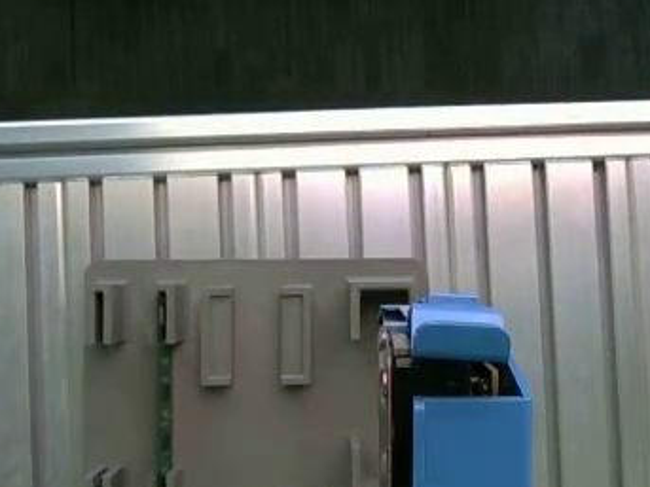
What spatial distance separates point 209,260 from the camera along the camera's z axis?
465 millimetres

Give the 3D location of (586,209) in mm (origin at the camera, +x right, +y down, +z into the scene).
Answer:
(168, -22, 467)

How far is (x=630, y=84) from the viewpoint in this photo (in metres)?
1.280

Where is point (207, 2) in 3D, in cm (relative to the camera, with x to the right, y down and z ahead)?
(-19.8, -41.2, 130.7)

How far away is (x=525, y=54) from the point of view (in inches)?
50.65

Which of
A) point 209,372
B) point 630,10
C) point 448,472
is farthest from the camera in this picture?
point 630,10

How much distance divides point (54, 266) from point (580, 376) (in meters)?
0.334

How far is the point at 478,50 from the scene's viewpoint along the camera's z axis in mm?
1289

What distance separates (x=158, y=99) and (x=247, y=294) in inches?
36.01

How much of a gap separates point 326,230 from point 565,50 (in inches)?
38.45

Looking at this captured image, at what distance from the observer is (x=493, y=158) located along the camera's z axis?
1.542ft

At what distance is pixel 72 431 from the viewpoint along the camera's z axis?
468mm

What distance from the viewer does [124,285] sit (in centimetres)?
45.8

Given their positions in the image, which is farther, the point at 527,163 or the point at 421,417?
the point at 527,163

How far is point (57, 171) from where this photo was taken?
0.474 m

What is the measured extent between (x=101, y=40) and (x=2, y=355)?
95.1 centimetres

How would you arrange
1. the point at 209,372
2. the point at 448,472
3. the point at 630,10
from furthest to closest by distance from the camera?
the point at 630,10 → the point at 209,372 → the point at 448,472

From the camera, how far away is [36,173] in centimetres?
47.5

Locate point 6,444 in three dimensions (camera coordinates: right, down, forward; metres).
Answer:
(-0.191, 0.122, 0.469)

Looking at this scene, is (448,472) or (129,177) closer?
(448,472)

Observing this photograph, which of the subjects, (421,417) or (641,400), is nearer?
(421,417)

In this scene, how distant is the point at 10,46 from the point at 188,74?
0.303 meters

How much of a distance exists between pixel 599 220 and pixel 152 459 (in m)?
0.314
